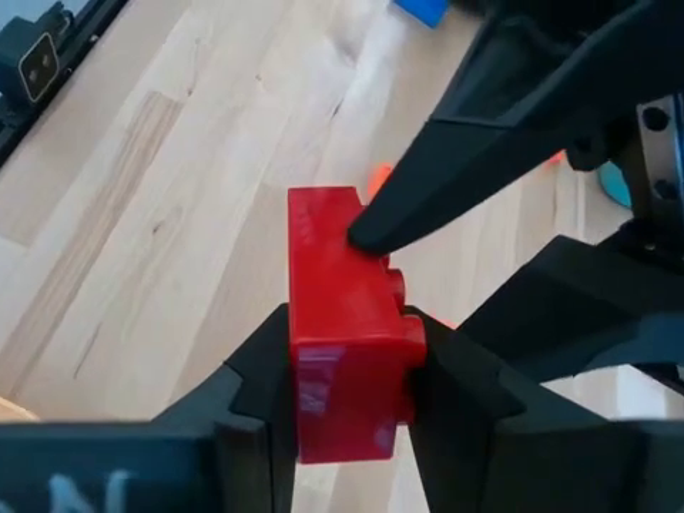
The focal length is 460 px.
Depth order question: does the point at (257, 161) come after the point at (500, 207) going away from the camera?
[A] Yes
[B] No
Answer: B
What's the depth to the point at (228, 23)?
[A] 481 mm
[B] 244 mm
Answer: A
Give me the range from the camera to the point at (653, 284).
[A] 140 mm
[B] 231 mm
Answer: A
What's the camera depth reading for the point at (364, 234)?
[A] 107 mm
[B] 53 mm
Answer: A
